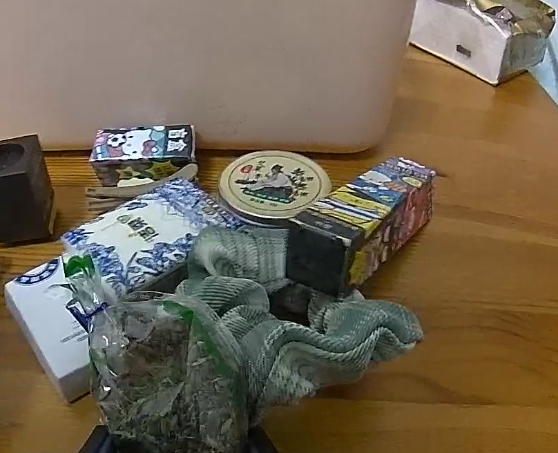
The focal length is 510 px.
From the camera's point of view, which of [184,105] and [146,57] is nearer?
[146,57]

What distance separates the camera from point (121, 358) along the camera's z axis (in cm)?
11.3

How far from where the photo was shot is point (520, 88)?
417 mm

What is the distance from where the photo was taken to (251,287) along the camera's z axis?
145 mm

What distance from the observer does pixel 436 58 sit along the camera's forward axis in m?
0.44

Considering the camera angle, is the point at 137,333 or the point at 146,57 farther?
the point at 146,57

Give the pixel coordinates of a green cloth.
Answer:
(295, 312)

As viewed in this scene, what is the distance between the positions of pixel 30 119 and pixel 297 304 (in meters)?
0.19

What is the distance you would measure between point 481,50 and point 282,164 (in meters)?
0.26

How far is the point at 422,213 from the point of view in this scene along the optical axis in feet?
0.78

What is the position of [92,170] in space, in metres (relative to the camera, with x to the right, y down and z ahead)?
(-0.102, -0.034, 0.273)

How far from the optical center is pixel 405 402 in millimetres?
180

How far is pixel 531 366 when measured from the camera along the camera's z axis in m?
0.20

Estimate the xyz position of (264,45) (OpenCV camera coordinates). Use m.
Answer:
(-0.004, -0.086, 0.235)

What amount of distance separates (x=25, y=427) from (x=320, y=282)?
11.8 centimetres

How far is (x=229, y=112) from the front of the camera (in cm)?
26.2

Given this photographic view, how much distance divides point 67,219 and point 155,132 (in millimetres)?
64
